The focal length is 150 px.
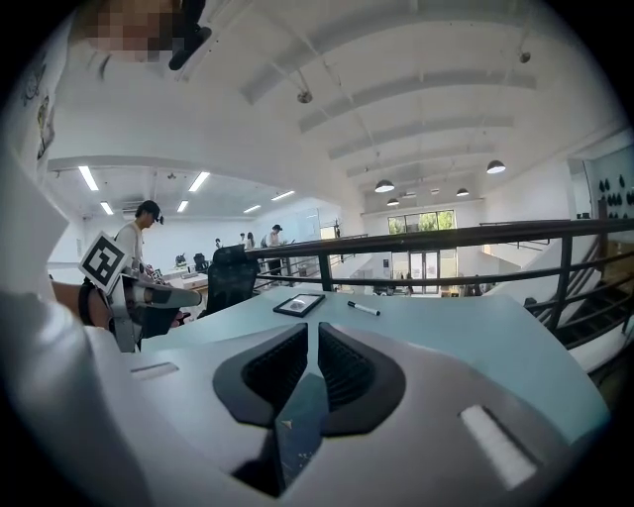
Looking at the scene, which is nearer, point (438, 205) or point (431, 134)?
point (431, 134)

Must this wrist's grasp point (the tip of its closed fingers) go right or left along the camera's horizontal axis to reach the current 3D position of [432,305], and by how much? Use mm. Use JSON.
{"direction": "right", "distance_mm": 429}

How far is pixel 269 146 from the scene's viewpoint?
7.786 feet

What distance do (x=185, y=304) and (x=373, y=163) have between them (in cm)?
518.2

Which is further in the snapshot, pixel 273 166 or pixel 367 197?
pixel 367 197

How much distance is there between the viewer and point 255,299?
74.7 cm

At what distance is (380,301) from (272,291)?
23.59 inches

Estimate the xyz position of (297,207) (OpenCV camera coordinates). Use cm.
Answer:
(-69.7, -160.5, 550.9)

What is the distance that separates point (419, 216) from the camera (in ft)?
16.291

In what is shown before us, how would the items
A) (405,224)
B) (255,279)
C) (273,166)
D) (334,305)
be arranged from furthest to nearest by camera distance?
(405,224), (273,166), (255,279), (334,305)

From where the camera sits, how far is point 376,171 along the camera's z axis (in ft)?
14.583

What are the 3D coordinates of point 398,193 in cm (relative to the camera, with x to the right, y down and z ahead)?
(321.0, -218.0, 515.4)

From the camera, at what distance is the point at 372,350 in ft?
0.213

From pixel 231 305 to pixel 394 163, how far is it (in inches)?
202.58

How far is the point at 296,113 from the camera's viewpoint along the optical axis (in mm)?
2388

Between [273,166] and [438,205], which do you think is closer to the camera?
[273,166]

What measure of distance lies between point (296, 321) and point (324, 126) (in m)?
3.837

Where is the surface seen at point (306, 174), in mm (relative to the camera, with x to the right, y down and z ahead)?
(-227, -1802, 3355)

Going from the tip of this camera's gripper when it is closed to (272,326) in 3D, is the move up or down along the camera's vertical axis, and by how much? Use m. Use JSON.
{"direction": "down", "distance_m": 0.215}

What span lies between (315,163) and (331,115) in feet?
4.185

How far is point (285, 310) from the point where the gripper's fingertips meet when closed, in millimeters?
516

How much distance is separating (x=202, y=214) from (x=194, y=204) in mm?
464

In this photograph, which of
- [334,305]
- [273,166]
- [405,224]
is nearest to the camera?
[334,305]

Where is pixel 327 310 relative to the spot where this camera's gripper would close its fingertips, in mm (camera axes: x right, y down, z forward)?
(52, 186, 453)

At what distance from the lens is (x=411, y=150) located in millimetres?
3318

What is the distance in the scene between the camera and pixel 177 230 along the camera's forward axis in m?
3.826

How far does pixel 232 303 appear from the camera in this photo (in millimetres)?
1068
